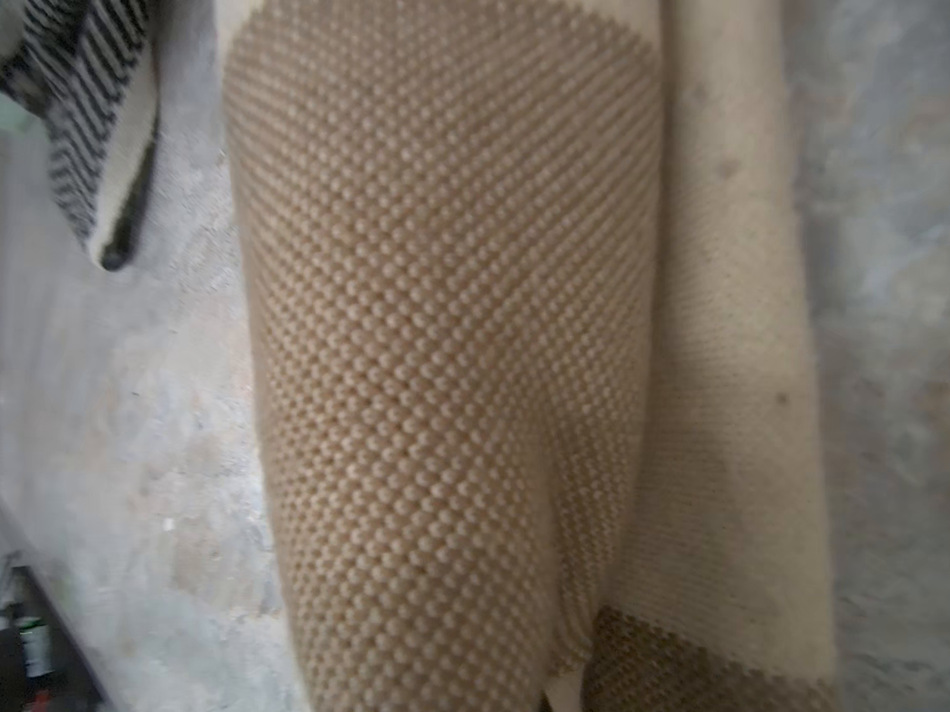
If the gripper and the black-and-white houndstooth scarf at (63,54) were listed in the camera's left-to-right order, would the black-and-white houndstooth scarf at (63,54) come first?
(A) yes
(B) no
(A)

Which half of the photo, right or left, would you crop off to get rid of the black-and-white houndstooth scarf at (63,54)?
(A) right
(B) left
(B)

